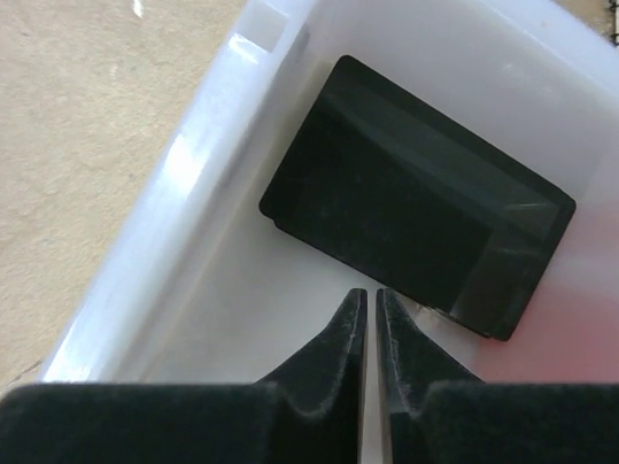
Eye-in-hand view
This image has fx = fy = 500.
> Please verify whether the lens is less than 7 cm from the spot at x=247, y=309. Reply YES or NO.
NO.
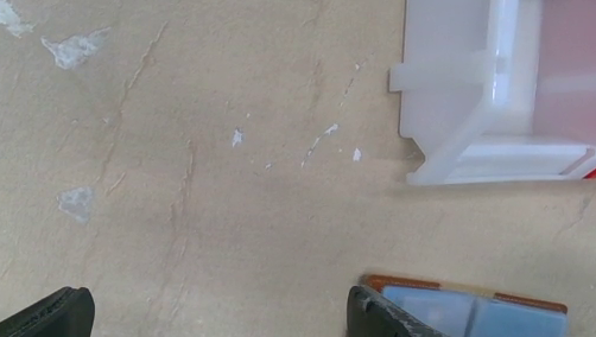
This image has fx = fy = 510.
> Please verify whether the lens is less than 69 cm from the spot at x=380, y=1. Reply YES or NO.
YES.
